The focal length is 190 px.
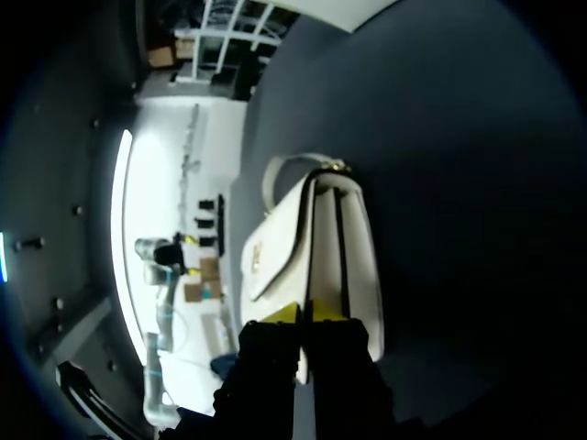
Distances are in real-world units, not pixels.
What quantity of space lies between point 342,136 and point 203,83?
3784 mm

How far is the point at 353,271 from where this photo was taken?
0.131 metres

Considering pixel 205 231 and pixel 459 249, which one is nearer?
pixel 459 249

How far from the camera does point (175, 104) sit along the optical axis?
2299mm

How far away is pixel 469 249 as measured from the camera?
0.231 ft

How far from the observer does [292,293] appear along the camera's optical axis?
12.2 cm

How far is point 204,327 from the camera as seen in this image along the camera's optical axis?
8.550 feet

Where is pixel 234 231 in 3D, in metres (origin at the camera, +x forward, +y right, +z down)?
(0.726, -0.267, 0.015)

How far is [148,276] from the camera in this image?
56.8cm

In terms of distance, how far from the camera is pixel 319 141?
192 mm

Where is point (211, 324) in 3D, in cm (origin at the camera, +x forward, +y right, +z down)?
(268.9, -151.7, 159.9)

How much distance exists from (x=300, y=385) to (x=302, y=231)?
25.7 centimetres

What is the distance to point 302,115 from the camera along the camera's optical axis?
22.8 cm

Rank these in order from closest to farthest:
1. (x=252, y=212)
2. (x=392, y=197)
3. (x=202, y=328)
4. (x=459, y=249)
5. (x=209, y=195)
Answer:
(x=459, y=249) < (x=392, y=197) < (x=252, y=212) < (x=209, y=195) < (x=202, y=328)

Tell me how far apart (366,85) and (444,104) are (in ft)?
0.252

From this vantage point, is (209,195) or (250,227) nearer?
(250,227)

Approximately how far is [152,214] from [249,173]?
270.8 centimetres

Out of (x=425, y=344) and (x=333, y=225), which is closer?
(x=425, y=344)

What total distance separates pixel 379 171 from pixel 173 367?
3783 millimetres

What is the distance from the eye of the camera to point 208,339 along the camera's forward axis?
2.609 m

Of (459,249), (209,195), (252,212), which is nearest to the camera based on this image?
(459,249)

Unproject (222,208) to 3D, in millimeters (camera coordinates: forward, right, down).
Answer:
(1939, -854, -203)

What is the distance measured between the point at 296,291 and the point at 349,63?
0.688ft
